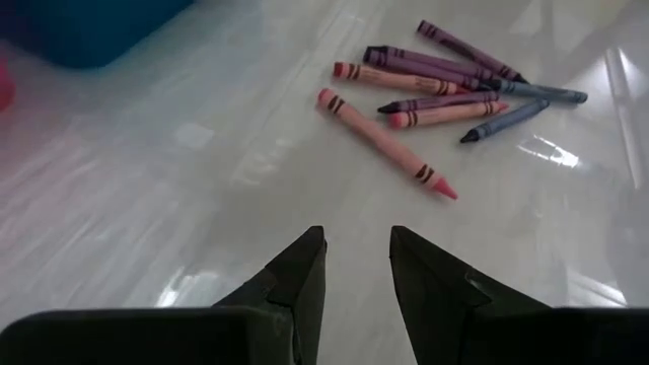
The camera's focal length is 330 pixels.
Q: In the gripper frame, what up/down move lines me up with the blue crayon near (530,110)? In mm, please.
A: 28 mm up
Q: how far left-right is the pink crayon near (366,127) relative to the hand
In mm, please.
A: 11 mm to the right
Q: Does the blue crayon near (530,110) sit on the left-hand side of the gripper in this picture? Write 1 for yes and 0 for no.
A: 0
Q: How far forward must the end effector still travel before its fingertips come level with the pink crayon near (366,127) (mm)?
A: 81 mm
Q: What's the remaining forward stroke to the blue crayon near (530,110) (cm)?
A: 13.3 cm
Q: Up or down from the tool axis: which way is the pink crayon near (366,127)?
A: up
